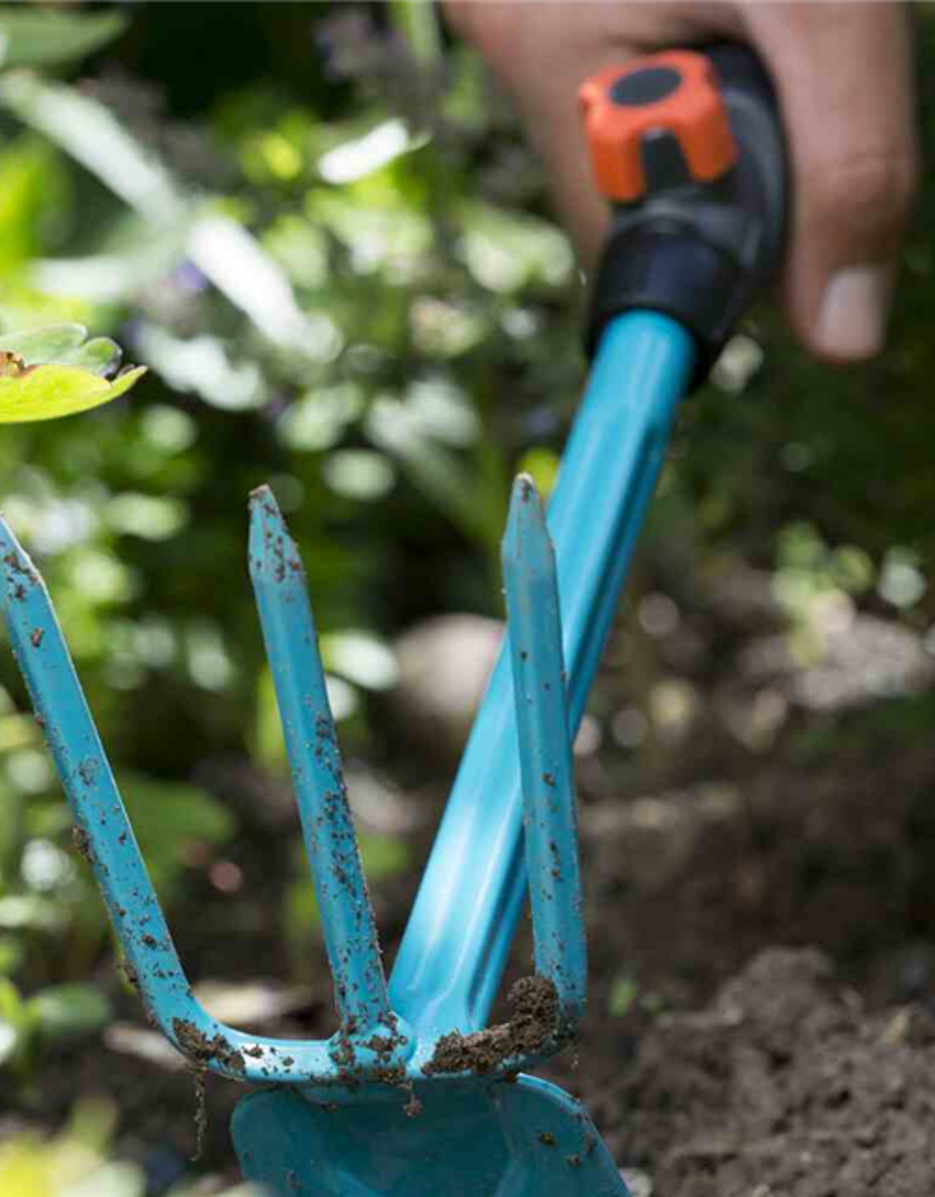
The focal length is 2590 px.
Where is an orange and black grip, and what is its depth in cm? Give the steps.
Position in the image: (685, 187)
Endpoints: (689, 53), (696, 378)
Size in pixels = √((696 − 689)² + (378 − 53)²) = 325 px
Physical size ≈ 7.0 cm
Depth = focal length × physical size ÷ size in pixels = 2590 × 7.0 ÷ 325 = 55.8 cm
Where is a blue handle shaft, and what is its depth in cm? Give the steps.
Position in the image: (588, 610)
Endpoints: (425, 1031), (661, 318)
Size in pixels = √((661 − 425)² + (1031 − 318)²) = 751 px
Physical size ≈ 14.3 cm
Depth = focal length × physical size ÷ size in pixels = 2590 × 14.3 ÷ 751 = 49.3 cm
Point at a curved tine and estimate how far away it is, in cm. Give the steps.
Position in the image: (545, 752)
Endpoints: (522, 475), (567, 1029)
Size in pixels = √((567 − 522)² + (1029 − 475)²) = 556 px
Physical size ≈ 9.0 cm
Depth = focal length × physical size ÷ size in pixels = 2590 × 9.0 ÷ 556 = 41.9 cm
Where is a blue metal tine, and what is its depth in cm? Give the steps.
Position in the image: (315, 767)
Endpoints: (262, 487), (371, 1029)
Size in pixels = √((371 − 262)² + (1029 − 487)²) = 553 px
Physical size ≈ 9.0 cm
Depth = focal length × physical size ÷ size in pixels = 2590 × 9.0 ÷ 553 = 42.2 cm
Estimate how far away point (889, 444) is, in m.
0.676
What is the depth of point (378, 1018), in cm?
43.2
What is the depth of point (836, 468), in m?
0.683
